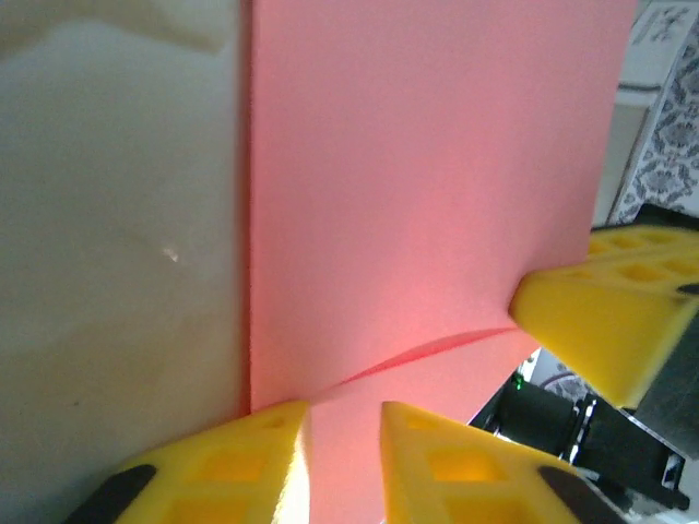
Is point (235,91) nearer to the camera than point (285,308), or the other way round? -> point (235,91)
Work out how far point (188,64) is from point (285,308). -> approx. 4.5 cm
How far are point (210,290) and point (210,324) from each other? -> approx. 0.6 cm
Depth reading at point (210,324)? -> approx. 7.2 cm
